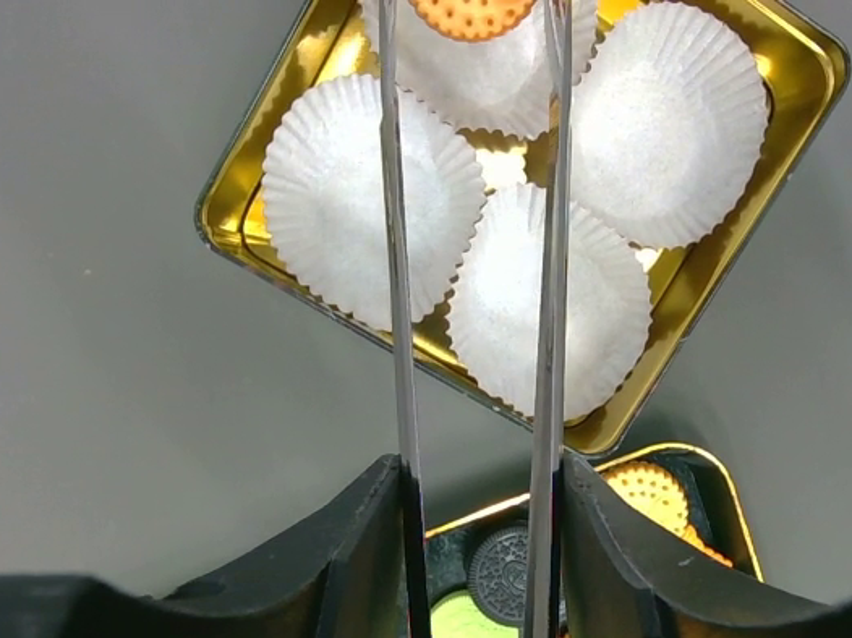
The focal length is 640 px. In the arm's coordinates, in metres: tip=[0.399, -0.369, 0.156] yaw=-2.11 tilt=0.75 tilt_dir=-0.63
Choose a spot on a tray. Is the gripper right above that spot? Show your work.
Tray: pixel (804, 65)
Spot straight below the gripper: (460, 396)
Gap right in the picture ~ 0.124 m
Gap up in the picture ~ 0.126 m
Picture right, in the arm's axes = (cos(yaw), sin(yaw)) = (cos(-2.11), sin(-2.11)) = (-0.513, -0.858)
Picture up, in the arm's axes = (-sin(yaw), cos(yaw)) = (0.858, -0.513)
Move = gap right * picture right + gap up * picture up = 0.124 * (-0.513, -0.858) + 0.126 * (0.858, -0.513) = (0.044, -0.171) m
New position = tip + move = (0.399, -0.369) + (0.044, -0.171) = (0.443, -0.540) m
Distance to move = sqrt(0.044**2 + (-0.171)**2) = 0.177 m
Lined up (within 0.02 m)? 0.177 >= 0.02, so no
